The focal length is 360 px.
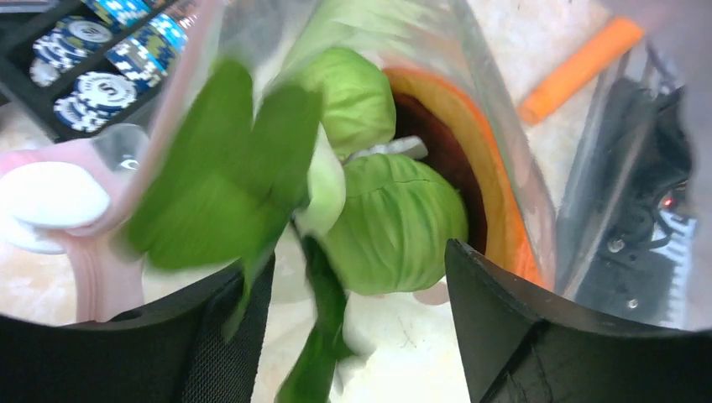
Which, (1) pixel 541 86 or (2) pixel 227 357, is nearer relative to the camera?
(2) pixel 227 357

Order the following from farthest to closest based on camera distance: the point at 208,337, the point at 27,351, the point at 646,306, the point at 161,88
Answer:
the point at 646,306 > the point at 161,88 > the point at 208,337 > the point at 27,351

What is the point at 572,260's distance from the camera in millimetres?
330

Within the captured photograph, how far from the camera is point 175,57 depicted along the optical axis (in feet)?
0.913

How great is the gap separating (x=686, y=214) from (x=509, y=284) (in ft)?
1.253

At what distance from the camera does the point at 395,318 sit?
0.998 feet

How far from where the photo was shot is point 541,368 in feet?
0.231

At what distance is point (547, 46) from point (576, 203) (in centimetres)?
17.9

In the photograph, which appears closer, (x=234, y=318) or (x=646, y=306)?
(x=234, y=318)

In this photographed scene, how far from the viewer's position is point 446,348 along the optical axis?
30.3cm

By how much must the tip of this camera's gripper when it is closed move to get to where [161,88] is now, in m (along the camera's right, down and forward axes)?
(-0.153, -0.106, 0.126)

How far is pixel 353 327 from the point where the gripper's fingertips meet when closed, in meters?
0.172

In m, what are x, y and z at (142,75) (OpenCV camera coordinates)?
(-0.165, -0.095, 0.271)

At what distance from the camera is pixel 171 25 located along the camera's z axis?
10.81 inches

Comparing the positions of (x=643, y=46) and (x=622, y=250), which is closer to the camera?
(x=622, y=250)

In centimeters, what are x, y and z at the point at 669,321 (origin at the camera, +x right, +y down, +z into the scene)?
(27.7, 10.8, 32.3)

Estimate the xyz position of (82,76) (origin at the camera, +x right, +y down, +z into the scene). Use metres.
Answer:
(-0.211, -0.094, 0.271)

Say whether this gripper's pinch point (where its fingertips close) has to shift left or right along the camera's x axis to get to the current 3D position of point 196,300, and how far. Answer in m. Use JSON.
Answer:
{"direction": "left", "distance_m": 0.039}

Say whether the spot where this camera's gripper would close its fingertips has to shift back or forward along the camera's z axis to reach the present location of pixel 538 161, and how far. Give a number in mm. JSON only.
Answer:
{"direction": "forward", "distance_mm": 208}

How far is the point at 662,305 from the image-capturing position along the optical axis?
0.326 meters

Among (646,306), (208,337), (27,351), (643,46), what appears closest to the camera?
(27,351)

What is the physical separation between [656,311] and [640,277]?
3.2 cm

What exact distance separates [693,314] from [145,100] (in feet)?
1.660

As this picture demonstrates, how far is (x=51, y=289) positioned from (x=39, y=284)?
1.1 centimetres

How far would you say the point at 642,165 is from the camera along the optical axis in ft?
1.100

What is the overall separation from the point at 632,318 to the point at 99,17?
51.8cm

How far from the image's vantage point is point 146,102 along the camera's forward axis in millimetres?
274
